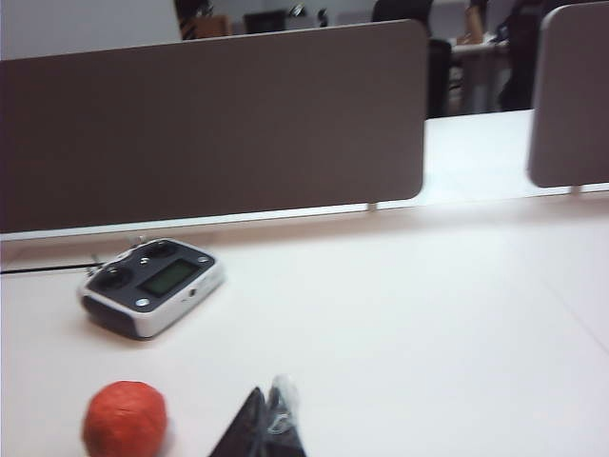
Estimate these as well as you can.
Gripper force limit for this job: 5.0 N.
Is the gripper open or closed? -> The gripper looks closed, with its tips close together.
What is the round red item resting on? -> the white table
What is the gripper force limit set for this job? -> The gripper force limit is 5.0 N.
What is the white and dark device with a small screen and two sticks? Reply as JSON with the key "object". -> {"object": "remote controller"}
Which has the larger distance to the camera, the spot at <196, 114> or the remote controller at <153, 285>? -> The spot at <196, 114>.
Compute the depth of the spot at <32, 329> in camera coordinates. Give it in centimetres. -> ~61.9 centimeters.
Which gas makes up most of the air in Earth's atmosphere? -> nitrogen
